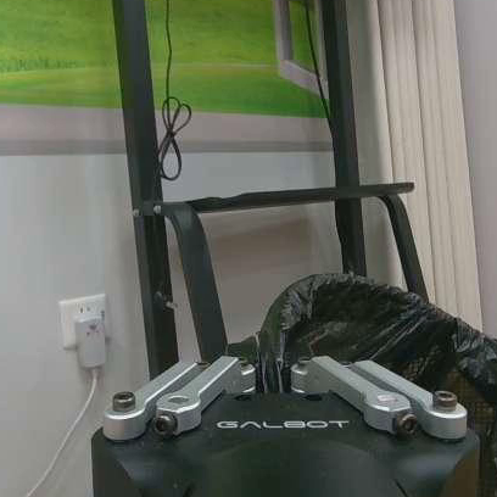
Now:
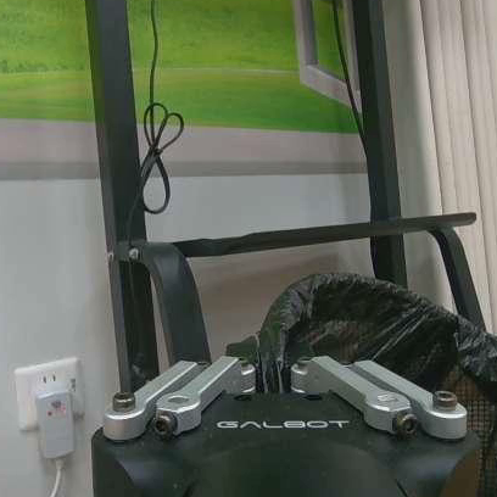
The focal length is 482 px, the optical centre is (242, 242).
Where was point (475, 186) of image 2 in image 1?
[421, 162]
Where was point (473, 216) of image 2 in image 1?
[414, 185]
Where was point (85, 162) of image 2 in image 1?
[112, 140]
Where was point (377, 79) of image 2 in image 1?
[341, 74]
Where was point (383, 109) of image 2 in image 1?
[345, 98]
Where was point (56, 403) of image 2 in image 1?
[93, 326]
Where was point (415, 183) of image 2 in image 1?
[372, 159]
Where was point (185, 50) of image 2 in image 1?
[186, 49]
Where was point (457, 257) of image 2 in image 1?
[401, 219]
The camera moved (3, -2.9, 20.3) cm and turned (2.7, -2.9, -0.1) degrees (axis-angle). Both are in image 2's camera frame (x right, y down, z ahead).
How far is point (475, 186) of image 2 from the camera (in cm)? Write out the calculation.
Same point in image 1: (421, 162)
Lens distortion: small
Without the rotation = (421, 162) rotated by (-2.7, 2.9, 0.1) degrees = (448, 184)
Parallax in x = 448 − 475 = -27 px
Pixels from centre = 448 − 242 = 206 px
Depth = (focal length × move right − pixels from centre × move ahead) / parallax = (482 × 3 − 206 × 20.3) / (-27) = (1446 − 4181.8) / (-27) = -2735.8 / (-27) = 101.3 cm
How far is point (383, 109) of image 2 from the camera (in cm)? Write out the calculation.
Same point in image 1: (345, 98)
Lens distortion: small
Without the rotation = (345, 98) rotated by (-2.7, 2.9, 0.1) degrees = (370, 121)
Parallax in x = 370 − 383 = -13 px
Pixels from centre = 370 − 242 = 128 px
Depth = (focal length × move right − pixels from centre × move ahead) / parallax = (482 × 3 − 128 × 20.3) / (-13) = (1446 − 2598.4) / (-13) = -1152.4 / (-13) = 88.6 cm
